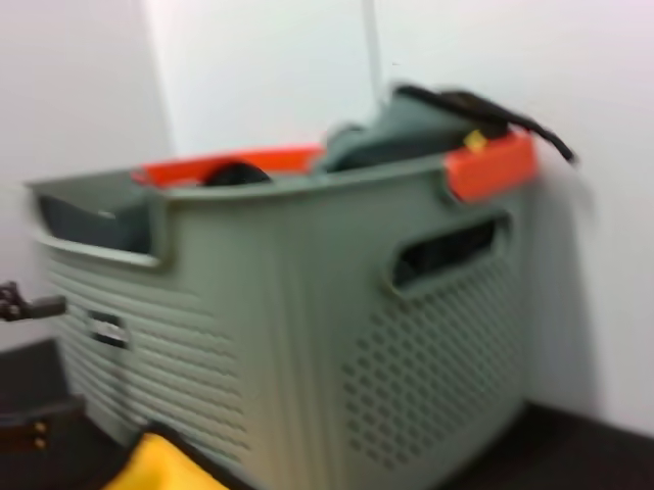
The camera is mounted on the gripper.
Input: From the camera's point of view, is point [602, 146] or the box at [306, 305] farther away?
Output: Point [602, 146].
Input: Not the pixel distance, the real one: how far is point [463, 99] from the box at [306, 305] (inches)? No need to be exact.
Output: Around 7 in.
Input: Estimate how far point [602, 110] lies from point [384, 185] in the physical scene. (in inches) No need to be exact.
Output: Around 7 in.
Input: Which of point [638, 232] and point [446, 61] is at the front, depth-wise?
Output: Point [638, 232].
